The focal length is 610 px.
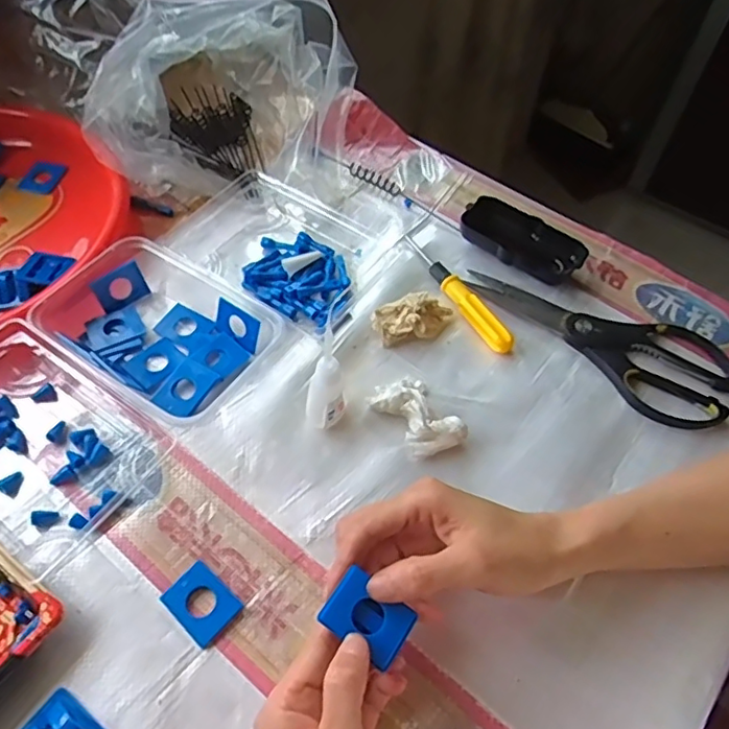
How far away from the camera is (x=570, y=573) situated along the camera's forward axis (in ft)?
1.141

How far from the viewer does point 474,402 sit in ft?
1.524

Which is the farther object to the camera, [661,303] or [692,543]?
[661,303]

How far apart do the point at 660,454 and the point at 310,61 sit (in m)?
0.468

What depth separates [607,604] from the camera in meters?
0.373

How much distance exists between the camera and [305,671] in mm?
304

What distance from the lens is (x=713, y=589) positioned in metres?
0.380

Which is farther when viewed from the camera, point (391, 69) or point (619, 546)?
point (391, 69)

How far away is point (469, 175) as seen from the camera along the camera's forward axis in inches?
24.41

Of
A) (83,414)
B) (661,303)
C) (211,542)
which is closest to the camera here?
(211,542)

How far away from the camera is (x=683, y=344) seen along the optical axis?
50.0 centimetres

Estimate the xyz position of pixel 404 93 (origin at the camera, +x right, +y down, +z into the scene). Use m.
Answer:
(0.108, -0.730, 1.639)

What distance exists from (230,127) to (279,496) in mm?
424

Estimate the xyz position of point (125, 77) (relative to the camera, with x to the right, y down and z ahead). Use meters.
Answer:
(-0.210, -0.252, 0.535)

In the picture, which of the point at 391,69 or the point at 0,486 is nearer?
the point at 0,486

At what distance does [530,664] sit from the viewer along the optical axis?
0.355 metres

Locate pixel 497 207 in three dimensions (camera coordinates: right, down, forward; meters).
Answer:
(0.122, -0.144, 0.558)

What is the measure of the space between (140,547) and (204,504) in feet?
0.151

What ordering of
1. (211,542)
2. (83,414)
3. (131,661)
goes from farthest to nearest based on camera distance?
(83,414) > (211,542) > (131,661)

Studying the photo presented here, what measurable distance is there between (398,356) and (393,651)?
0.228 meters

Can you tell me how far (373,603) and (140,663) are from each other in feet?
0.469

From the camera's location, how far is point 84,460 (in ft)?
1.366

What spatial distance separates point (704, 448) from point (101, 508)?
1.406 feet
